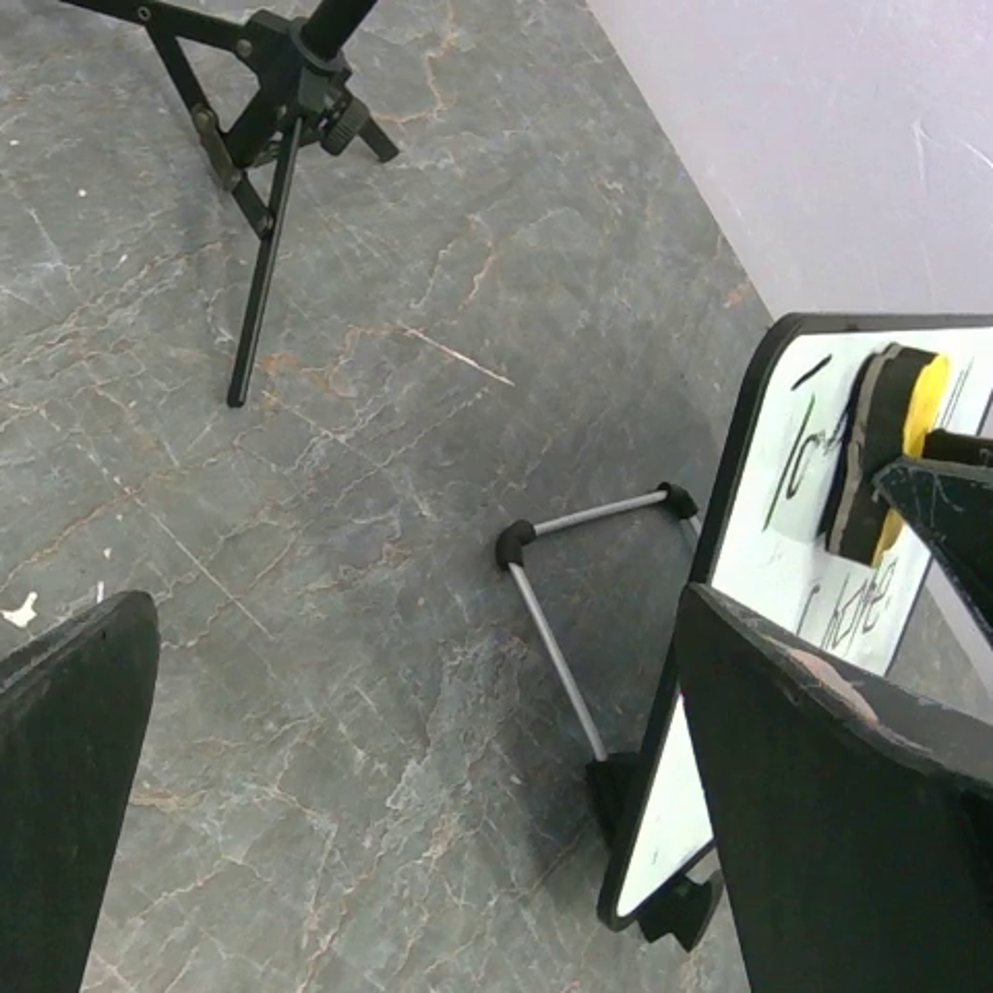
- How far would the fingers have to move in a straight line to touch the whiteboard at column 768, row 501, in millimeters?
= 192
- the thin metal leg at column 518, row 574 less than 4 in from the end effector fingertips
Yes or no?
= no
